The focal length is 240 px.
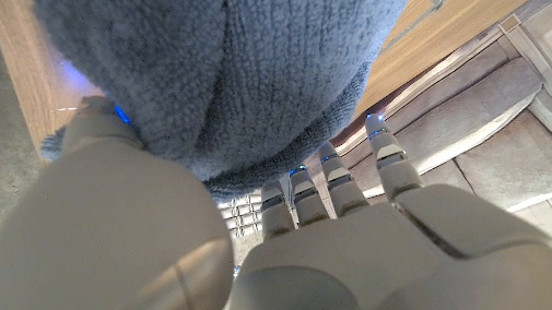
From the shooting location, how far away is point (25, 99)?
231 millimetres

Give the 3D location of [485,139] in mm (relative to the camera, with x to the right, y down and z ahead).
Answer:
(467, -32, 533)

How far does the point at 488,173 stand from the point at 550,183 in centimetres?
9.5

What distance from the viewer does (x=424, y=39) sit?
0.436 m

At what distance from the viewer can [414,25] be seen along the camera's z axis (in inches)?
14.82

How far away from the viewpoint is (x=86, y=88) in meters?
0.244

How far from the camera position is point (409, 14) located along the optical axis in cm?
34.3

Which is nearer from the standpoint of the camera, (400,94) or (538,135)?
(538,135)

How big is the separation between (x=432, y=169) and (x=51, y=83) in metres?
0.712

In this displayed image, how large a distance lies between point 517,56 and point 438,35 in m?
0.192

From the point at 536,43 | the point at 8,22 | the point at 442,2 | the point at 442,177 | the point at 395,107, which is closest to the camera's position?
the point at 8,22

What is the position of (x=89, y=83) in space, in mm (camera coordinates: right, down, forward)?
(-181, -64, 240)

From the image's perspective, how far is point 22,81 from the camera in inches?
8.35

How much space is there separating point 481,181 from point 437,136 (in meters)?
0.127

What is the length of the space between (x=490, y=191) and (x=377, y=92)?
1.053 ft

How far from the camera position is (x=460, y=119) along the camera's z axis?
559 millimetres

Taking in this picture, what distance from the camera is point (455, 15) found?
398mm

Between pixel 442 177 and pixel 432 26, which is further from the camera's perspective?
pixel 442 177

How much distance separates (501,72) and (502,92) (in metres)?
0.038

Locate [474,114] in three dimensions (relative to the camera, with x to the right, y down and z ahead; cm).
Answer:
(45.1, -8.5, 54.3)

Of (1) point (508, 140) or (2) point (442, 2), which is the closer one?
(2) point (442, 2)

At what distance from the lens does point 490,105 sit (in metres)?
0.524

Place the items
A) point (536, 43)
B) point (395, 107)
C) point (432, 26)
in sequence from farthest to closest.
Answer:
point (395, 107) > point (536, 43) > point (432, 26)
